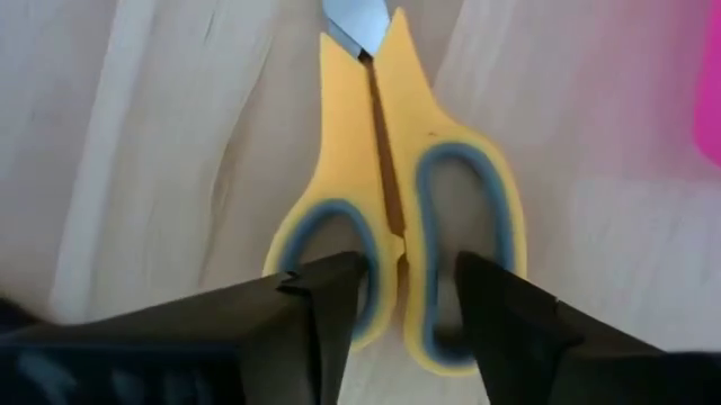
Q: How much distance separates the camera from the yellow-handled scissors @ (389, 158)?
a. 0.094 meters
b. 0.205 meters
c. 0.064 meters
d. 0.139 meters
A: a. 0.094 meters
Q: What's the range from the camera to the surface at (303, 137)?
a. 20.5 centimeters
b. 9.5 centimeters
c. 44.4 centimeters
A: b. 9.5 centimeters
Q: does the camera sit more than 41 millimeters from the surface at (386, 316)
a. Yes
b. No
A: a. Yes
